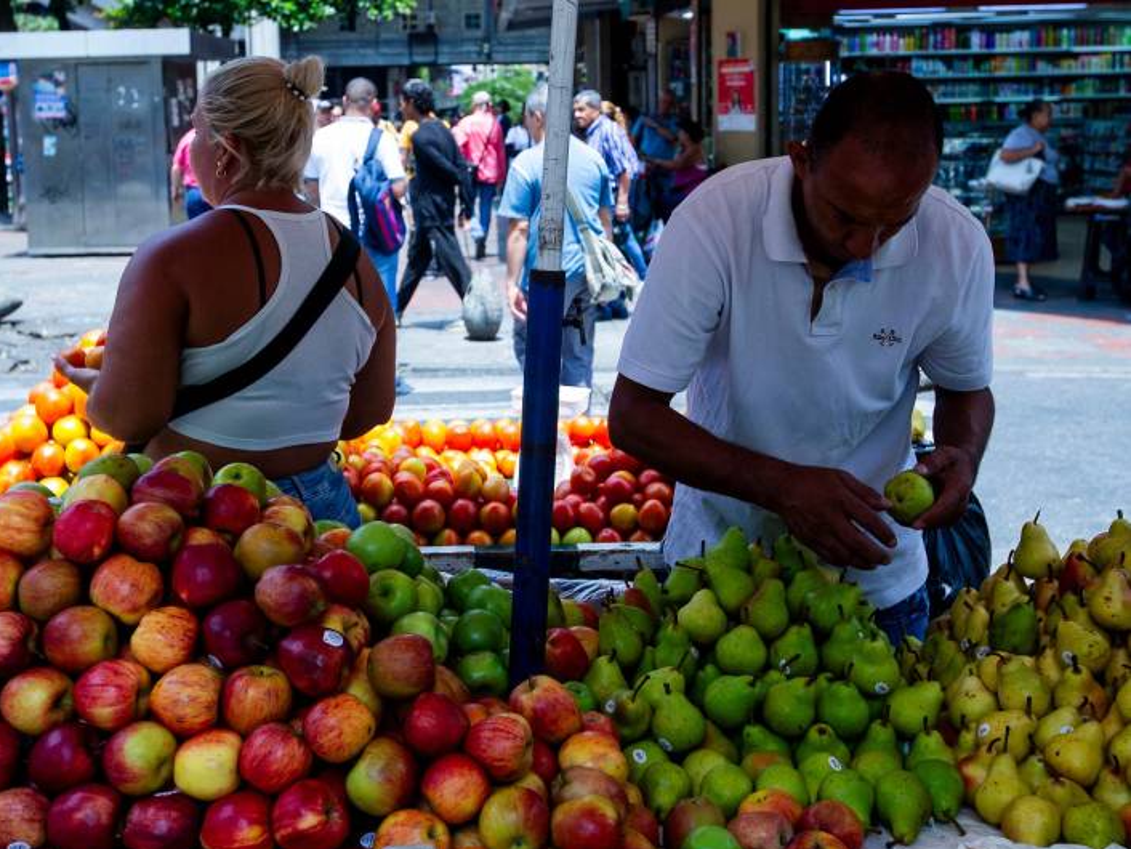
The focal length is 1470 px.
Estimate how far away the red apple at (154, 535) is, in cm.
236.7
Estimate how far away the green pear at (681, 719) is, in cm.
260.7
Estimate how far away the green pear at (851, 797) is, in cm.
246.0
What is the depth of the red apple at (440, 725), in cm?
225.7
